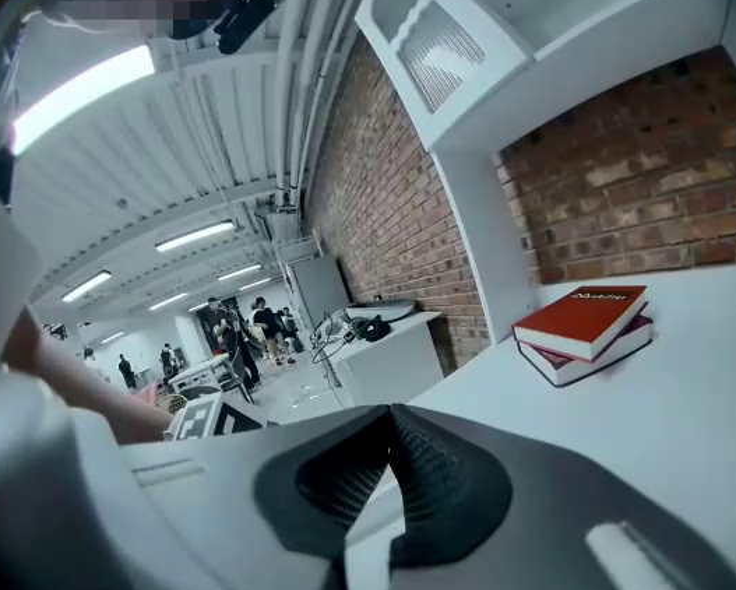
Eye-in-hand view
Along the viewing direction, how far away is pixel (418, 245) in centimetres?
109
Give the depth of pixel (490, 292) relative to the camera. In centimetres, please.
45
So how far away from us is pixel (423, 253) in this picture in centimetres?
107
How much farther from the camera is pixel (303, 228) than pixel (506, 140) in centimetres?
345
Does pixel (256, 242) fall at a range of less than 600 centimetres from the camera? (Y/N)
Y
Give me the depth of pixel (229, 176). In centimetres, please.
236
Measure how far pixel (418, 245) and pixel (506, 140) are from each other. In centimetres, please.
69
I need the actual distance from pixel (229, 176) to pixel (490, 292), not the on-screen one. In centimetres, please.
323
